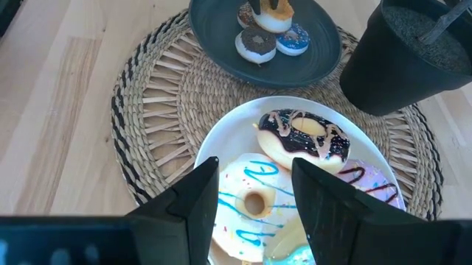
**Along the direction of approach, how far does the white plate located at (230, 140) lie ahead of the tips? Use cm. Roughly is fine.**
12 cm

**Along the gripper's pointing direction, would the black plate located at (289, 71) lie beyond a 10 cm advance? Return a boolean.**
true

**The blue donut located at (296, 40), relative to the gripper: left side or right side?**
right

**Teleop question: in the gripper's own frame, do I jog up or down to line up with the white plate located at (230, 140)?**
down

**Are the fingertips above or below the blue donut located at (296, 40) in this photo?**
below

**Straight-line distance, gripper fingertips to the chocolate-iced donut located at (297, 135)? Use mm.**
90 mm

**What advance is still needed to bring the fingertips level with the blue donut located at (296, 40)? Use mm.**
223 mm

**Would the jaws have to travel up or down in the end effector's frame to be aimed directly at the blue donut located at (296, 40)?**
up

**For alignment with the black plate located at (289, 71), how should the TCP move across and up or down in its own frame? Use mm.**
54 mm right, 22 mm up

